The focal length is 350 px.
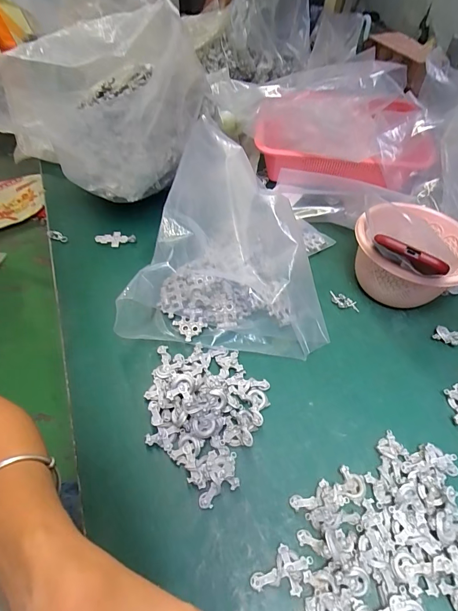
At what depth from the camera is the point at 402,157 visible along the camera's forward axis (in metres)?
0.58

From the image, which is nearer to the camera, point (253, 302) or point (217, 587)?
point (217, 587)

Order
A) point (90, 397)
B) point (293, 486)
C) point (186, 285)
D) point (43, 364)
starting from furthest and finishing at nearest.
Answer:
point (43, 364) → point (186, 285) → point (90, 397) → point (293, 486)

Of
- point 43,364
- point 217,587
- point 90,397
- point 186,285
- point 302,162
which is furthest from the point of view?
point 43,364

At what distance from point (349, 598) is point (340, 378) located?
0.20 meters

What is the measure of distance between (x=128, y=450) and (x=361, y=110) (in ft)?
1.99

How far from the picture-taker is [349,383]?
400 mm

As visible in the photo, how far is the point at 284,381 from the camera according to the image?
15.52 inches

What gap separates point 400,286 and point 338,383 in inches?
5.73

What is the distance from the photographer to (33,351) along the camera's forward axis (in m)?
1.33

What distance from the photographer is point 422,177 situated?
0.55 metres

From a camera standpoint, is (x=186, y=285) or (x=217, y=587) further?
(x=186, y=285)

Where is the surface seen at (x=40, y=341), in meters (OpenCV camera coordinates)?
(-0.732, 0.140, 1.339)

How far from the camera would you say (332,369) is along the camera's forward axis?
0.41 metres

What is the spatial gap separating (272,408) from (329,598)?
16.0 cm

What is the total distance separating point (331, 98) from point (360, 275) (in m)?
0.27

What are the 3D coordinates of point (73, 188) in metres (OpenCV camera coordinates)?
(-0.284, -0.212, 0.631)

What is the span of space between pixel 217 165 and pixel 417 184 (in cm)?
32.3

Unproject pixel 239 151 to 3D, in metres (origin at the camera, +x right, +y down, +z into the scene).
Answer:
(0.015, -0.221, 0.497)

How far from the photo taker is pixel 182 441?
0.34 metres

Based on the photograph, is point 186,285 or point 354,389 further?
point 186,285

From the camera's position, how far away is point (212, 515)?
1.007ft

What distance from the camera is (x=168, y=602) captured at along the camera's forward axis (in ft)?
0.52
